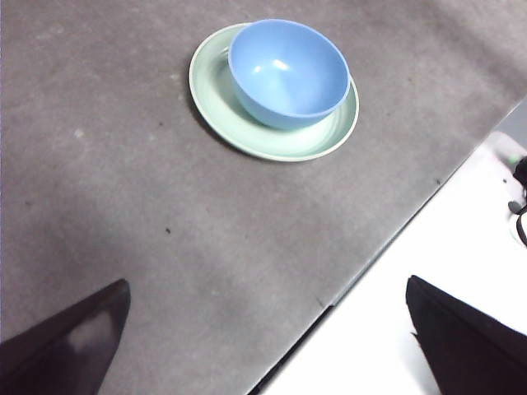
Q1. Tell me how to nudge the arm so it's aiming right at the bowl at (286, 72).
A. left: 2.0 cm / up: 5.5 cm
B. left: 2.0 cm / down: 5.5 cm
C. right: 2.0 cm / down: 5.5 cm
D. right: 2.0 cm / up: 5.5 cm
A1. D

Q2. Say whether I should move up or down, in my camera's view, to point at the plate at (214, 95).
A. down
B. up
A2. B

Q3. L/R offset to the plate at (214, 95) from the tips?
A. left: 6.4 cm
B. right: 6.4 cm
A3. A

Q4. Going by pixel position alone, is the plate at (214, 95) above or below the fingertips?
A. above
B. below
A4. A

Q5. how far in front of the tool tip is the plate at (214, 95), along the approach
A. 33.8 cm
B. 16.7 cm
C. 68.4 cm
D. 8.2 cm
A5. A

